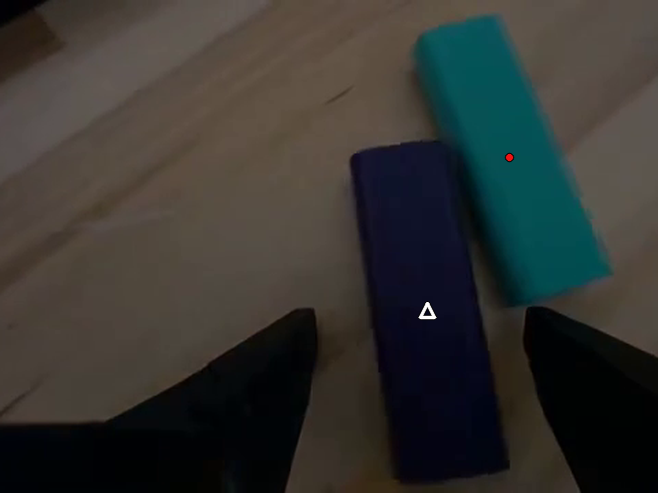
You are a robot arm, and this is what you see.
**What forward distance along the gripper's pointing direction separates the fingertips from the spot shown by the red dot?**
approx. 0.011 metres

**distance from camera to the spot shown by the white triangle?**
approx. 0.097 metres

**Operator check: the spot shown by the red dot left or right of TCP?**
right

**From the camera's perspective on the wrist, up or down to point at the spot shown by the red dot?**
up

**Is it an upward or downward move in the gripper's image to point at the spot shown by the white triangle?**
up

